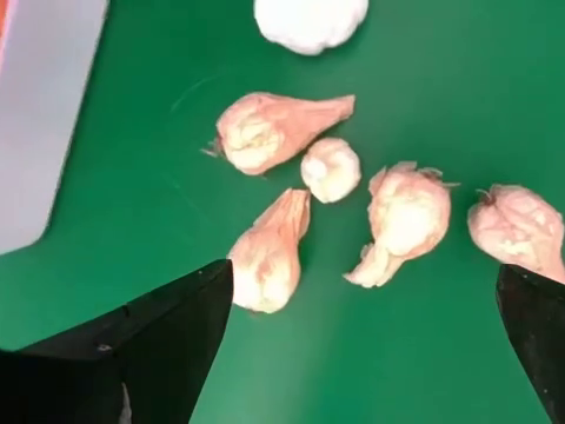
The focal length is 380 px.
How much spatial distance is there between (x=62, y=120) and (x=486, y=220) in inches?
8.78

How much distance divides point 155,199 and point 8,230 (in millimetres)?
73

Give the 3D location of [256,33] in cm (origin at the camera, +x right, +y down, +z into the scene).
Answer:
(-1.4, -9.8, 21.3)

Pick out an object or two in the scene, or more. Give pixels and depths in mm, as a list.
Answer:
- garlic (403, 218): 171 mm

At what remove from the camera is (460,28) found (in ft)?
0.620

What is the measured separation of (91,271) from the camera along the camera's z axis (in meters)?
0.247

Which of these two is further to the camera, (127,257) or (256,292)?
(127,257)

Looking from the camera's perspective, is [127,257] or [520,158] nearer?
[520,158]

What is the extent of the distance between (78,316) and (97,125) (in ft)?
0.390

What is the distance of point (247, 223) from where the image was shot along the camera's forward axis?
0.224 m

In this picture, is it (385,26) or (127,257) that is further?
(127,257)

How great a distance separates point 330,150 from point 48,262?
0.190 meters

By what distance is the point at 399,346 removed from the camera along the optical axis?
8.35 inches

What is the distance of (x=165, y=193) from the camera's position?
9.13 inches

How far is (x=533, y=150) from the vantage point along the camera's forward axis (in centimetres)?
18.7

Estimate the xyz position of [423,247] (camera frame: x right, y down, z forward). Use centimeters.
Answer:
(6.6, 1.7, 17.2)

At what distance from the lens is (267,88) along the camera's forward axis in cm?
21.4

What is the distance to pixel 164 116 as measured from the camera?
8.99 inches
